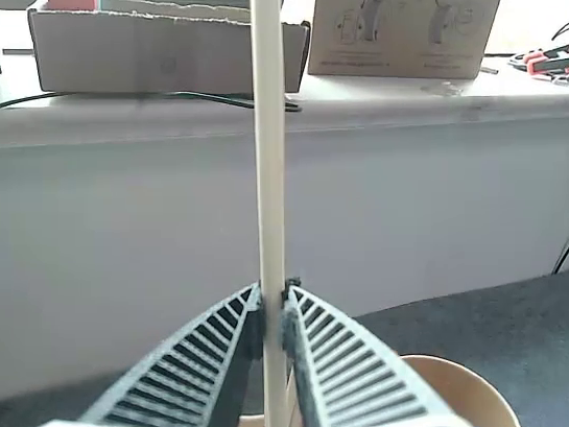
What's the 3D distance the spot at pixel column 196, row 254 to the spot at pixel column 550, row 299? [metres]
About 0.482 m

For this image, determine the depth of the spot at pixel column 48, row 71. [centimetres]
About 29.3 cm

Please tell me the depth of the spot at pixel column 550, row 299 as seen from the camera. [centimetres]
About 63.0 cm

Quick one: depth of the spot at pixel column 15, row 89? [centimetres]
About 30.8 cm

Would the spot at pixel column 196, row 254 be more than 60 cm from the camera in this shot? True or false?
False

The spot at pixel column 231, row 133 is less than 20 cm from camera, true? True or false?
False

